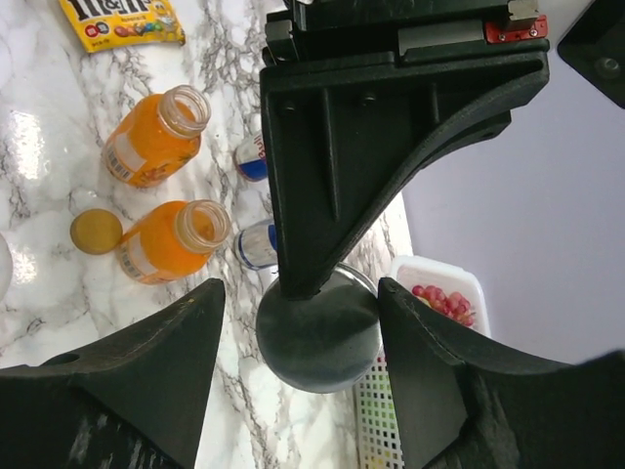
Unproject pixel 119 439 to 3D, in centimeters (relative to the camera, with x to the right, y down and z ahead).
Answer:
(-3.6, 3.7, 6.9)

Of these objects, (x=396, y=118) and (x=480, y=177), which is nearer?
(x=396, y=118)

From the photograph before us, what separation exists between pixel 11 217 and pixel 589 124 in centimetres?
67.8

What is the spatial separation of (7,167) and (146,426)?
1.068 ft

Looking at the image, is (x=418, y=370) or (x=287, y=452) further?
(x=287, y=452)

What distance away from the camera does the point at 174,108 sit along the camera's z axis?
30.1cm

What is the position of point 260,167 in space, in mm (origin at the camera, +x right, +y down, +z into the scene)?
(-65, -81, 453)

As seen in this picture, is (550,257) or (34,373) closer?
(34,373)

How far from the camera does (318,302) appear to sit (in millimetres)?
152

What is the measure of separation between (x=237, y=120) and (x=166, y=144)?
0.19 metres

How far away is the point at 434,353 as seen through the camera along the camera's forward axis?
0.256 feet

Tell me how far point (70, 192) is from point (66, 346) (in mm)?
131

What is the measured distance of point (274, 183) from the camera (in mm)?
146

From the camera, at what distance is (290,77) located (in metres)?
0.14

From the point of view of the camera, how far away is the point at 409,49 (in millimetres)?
131

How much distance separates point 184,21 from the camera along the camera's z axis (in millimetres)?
471

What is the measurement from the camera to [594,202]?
0.52 meters

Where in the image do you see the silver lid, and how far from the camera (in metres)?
[317,347], 0.150 metres
